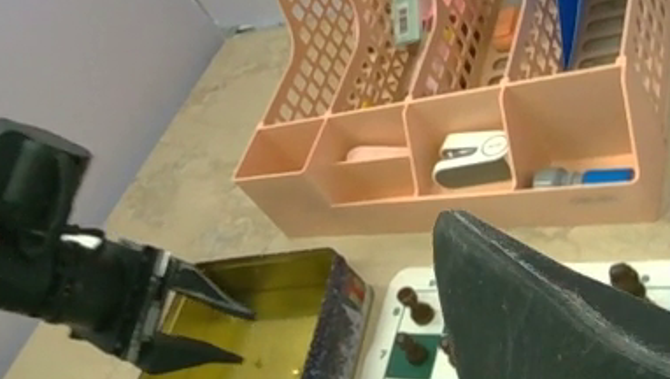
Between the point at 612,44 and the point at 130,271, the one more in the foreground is the point at 130,271.
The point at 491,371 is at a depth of 126 millimetres.
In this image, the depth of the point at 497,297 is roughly 123 millimetres.
